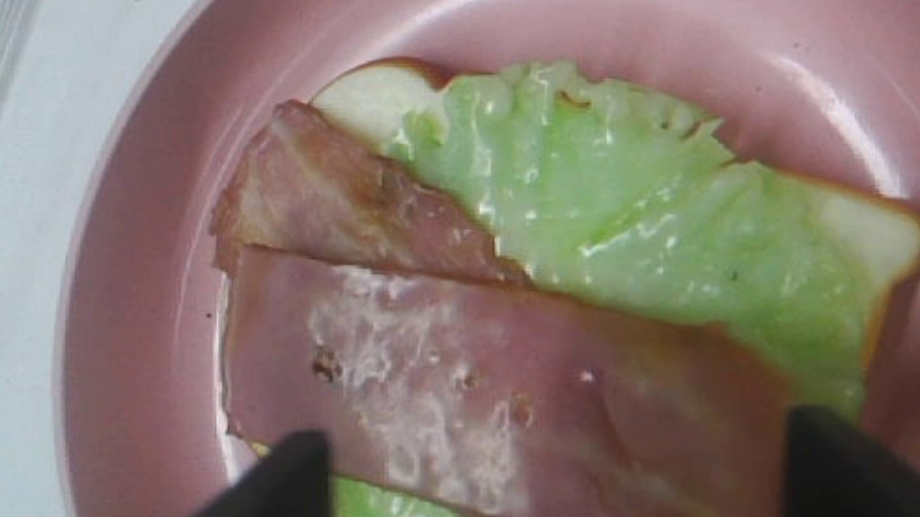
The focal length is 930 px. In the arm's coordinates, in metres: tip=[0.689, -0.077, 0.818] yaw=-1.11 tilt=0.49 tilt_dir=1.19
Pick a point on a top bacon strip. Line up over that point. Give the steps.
Top bacon strip: pixel (506, 411)
Going straight down, the gripper lands at: (627, 418)
Gap right in the picture ≈ -0.024 m
Gap up in the picture ≈ -0.001 m
Picture right, in the arm's axes = (cos(yaw), sin(yaw)) = (cos(-1.11), sin(-1.11)) = (0.445, -0.896)
Picture up, in the arm's axes = (-sin(yaw), cos(yaw)) = (0.896, 0.445)
Move = gap right * picture right + gap up * picture up = -0.024 * (0.445, -0.896) + (-0.001) * (0.896, 0.445) = (-0.012, 0.021) m
New position = tip + move = (0.689, -0.077) + (-0.012, 0.021) = (0.677, -0.056) m
Length of the move = sqrt((-0.012)^2 + 0.021^2) = 0.024 m
Already lined up (within 0.02 m)? 0.024 >= 0.02, so no
